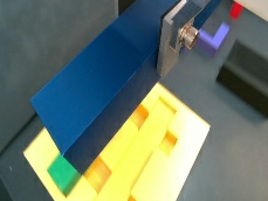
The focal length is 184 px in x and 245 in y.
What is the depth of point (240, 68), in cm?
43.2
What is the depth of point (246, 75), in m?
0.43
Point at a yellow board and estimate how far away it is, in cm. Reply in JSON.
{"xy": [188, 126], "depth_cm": 32.5}
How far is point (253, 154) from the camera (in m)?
0.35
